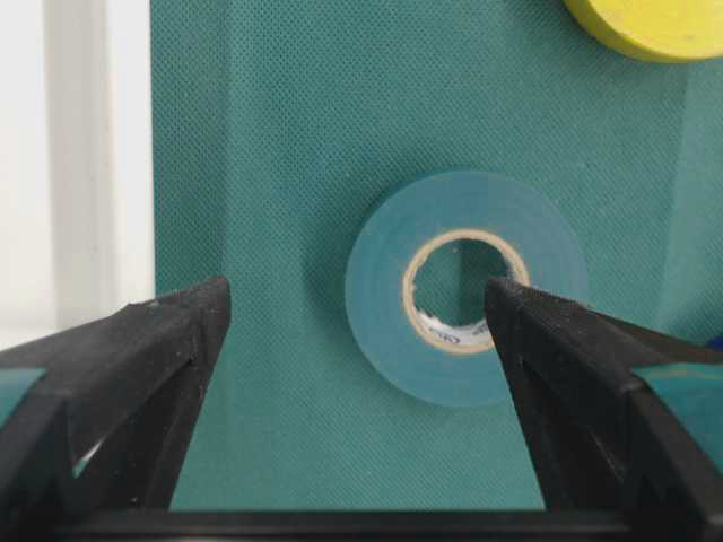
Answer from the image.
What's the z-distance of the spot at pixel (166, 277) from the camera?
223 millimetres

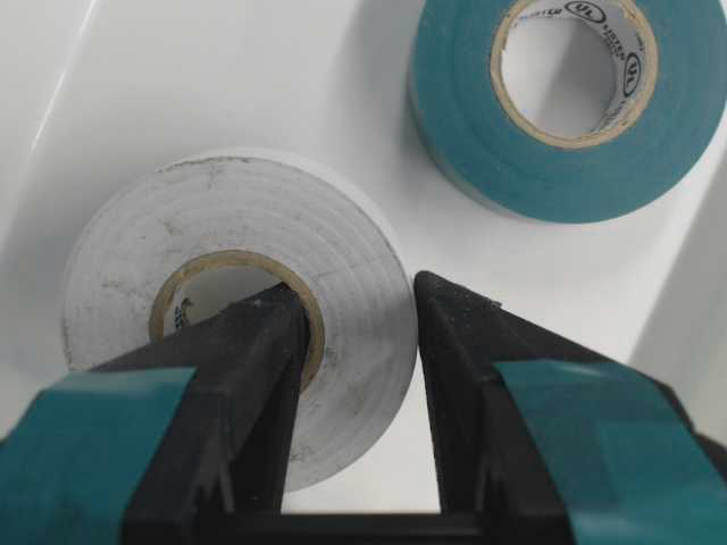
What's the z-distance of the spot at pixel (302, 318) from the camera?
129 millimetres

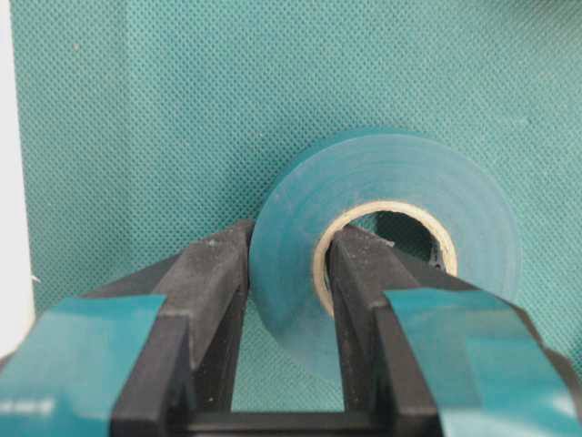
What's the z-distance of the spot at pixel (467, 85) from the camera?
149 millimetres

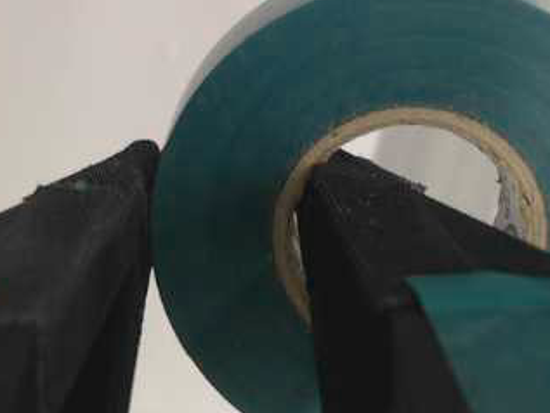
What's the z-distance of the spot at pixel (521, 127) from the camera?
141 millimetres

